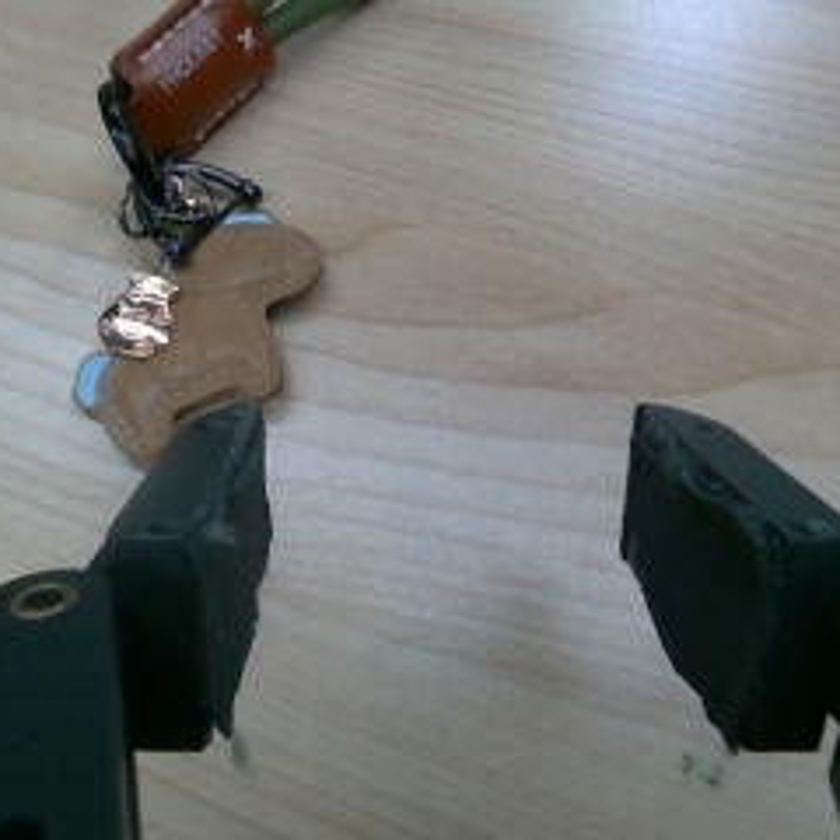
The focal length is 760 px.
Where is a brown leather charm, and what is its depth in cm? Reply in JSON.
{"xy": [257, 264], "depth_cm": 15.7}
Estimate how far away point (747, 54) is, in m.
0.189
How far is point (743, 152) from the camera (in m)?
0.176
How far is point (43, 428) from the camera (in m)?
0.150
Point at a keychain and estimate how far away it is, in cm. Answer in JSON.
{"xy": [190, 341], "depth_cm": 15.1}
